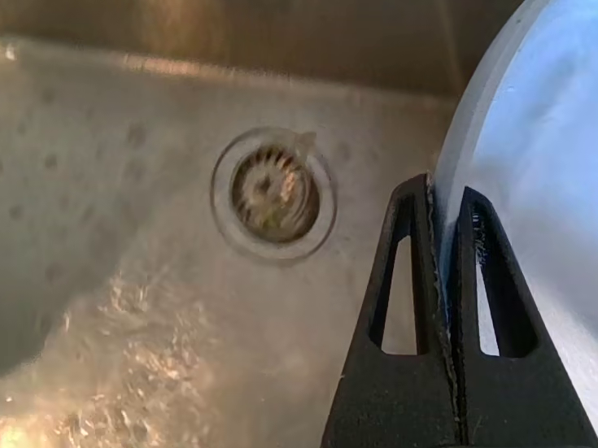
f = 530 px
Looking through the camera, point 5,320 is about 37 cm away.
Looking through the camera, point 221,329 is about 43 cm away.
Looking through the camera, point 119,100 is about 42 cm away.
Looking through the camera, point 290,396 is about 45 cm away.
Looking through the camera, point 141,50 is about 41 cm away.
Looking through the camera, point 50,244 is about 39 cm away.
